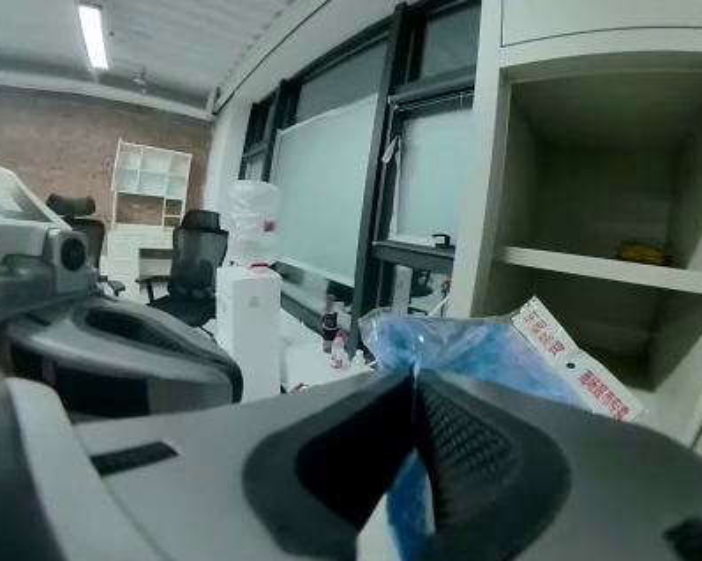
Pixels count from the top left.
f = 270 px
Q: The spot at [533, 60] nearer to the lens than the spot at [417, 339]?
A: nope
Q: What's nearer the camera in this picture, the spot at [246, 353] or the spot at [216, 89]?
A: the spot at [246, 353]
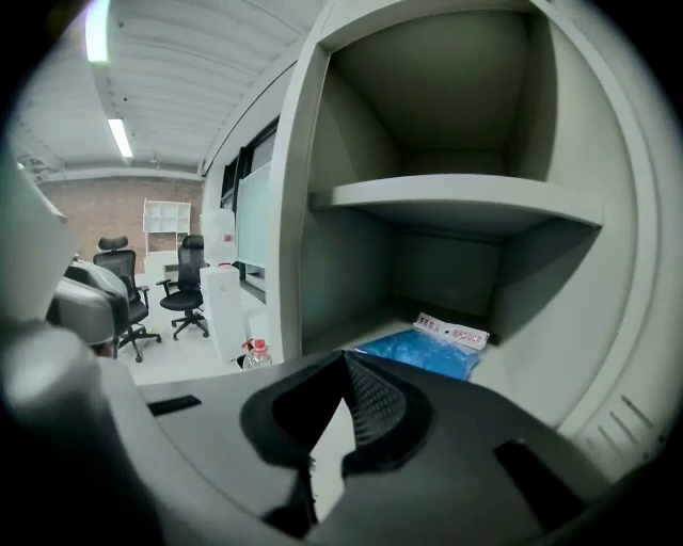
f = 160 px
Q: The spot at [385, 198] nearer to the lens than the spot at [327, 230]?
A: yep
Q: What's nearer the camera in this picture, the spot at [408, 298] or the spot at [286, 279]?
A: the spot at [286, 279]
